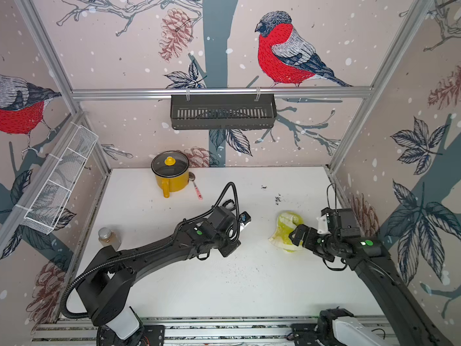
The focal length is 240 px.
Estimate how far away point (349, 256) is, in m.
0.539
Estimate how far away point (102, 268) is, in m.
0.454
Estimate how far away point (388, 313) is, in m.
0.458
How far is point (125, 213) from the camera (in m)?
1.058
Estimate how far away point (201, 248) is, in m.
0.597
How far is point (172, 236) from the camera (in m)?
0.567
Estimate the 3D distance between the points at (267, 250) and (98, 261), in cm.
67.0
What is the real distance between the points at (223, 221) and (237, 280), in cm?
33.9
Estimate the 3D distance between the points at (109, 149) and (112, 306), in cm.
90.1
